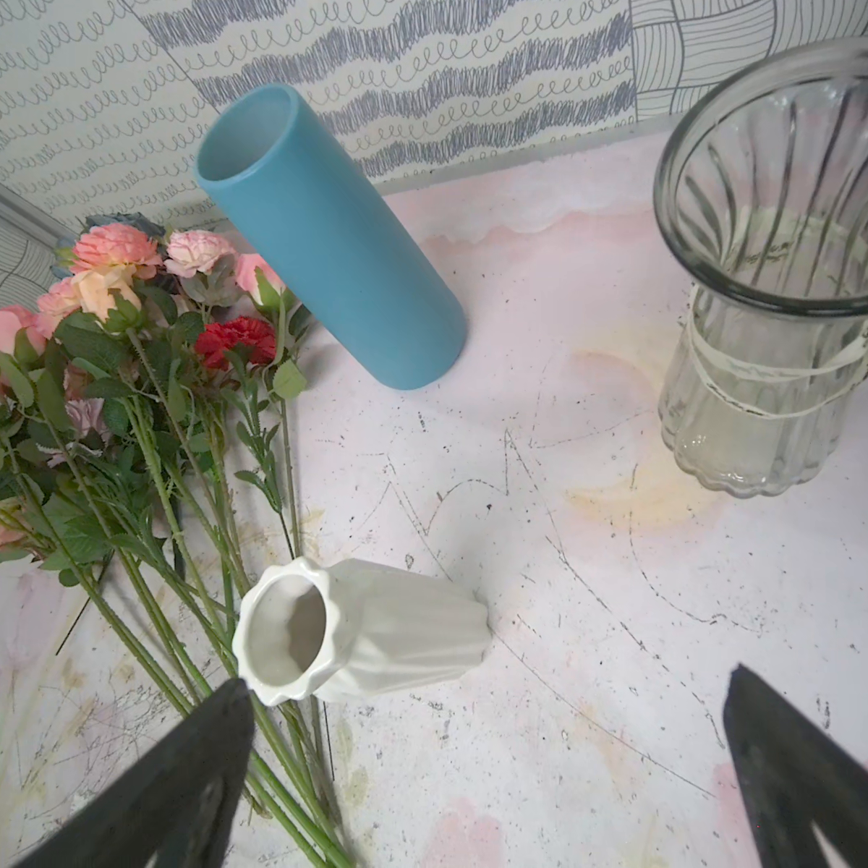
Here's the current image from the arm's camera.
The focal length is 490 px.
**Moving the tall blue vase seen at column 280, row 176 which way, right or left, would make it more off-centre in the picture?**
left

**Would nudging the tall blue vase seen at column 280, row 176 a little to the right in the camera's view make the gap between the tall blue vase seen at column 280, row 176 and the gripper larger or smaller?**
smaller

